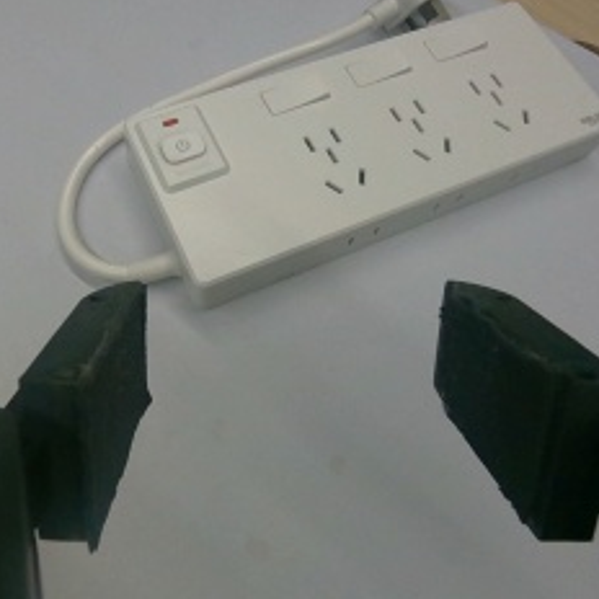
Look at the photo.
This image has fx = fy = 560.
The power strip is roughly 8.8 centimeters across.
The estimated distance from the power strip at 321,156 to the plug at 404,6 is 10.5 centimeters.
